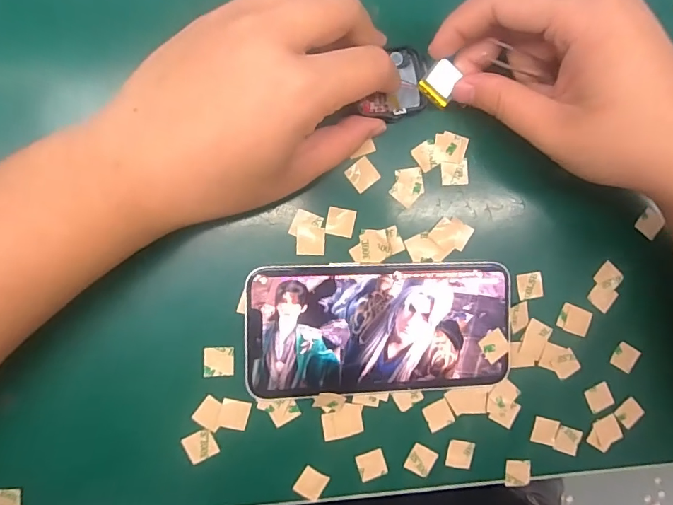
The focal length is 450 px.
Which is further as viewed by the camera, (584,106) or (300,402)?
(300,402)

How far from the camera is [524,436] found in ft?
0.86

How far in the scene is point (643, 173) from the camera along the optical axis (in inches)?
7.20

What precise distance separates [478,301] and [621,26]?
14.9 cm

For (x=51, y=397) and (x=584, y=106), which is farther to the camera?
(x=51, y=397)

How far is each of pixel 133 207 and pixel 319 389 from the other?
0.13m

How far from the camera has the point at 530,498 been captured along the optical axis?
446 mm

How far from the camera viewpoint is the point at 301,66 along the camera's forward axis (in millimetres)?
168

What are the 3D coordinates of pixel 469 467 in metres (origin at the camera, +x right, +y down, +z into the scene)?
(0.079, 0.125, 0.262)

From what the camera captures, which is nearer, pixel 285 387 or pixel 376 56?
pixel 376 56

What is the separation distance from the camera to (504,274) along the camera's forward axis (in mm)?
248

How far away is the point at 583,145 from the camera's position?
18.6 centimetres

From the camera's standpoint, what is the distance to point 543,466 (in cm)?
26.5

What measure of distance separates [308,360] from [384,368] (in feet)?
0.14

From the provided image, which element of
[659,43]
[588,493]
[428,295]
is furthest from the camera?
[588,493]

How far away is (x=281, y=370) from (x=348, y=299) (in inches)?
2.01

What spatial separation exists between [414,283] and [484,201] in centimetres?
6.4

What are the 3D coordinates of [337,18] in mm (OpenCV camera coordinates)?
(1, -100, 188)

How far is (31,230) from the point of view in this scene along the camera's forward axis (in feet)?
0.62

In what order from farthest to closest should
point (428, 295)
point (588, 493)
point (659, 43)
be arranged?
point (588, 493) > point (428, 295) > point (659, 43)

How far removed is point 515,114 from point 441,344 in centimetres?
12.8

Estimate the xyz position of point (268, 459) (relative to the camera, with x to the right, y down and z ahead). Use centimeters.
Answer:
(-3.6, 11.3, 25.9)

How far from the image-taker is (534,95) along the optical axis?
19.8cm
